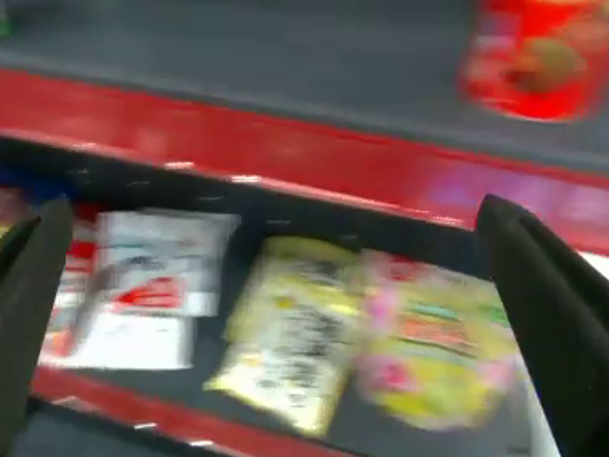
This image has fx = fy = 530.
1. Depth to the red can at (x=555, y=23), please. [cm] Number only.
27
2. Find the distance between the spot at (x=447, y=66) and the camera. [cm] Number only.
35
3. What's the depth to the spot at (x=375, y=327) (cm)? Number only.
58
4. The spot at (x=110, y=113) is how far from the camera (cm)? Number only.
30
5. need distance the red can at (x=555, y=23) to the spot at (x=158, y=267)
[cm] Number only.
54
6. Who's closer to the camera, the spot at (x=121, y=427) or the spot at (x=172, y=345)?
spot at (x=172, y=345)
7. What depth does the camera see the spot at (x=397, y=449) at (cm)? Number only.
61
